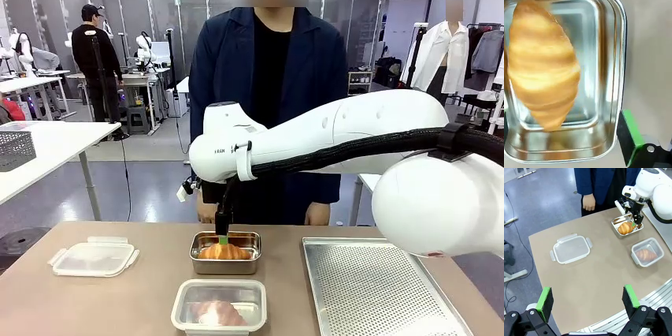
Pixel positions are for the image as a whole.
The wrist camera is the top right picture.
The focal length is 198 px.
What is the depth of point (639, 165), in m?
0.08
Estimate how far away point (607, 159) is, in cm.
28.3
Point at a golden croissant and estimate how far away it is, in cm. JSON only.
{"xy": [543, 72], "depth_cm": 16.8}
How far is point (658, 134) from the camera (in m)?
0.27
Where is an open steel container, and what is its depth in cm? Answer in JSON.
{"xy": [610, 32], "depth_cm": 17.8}
